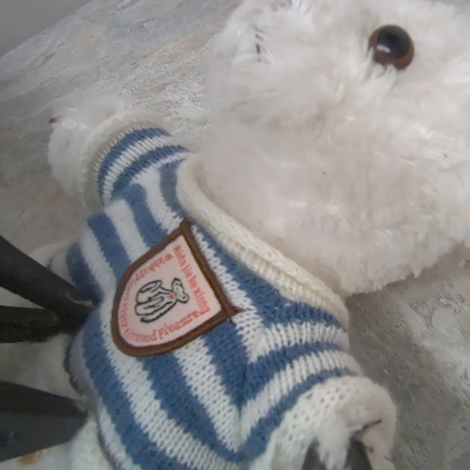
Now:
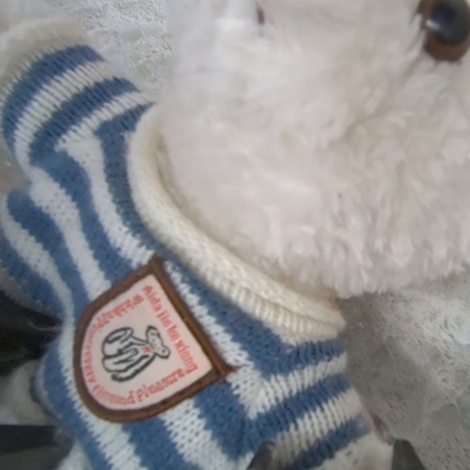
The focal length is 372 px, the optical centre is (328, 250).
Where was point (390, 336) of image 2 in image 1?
[413, 384]
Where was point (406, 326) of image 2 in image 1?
[428, 375]
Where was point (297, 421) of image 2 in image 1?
moved
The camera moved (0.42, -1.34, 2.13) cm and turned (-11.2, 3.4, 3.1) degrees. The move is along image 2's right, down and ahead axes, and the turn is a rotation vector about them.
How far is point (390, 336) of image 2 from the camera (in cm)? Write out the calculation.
In image 1: (413, 384)
Lens distortion: small, but non-square pixels can throw off triangulation
Depth by eye ≈ 15.6 cm
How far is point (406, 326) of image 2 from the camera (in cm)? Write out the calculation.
In image 1: (428, 375)
Lens distortion: small, but non-square pixels can throw off triangulation
Depth by eye ≈ 15.7 cm
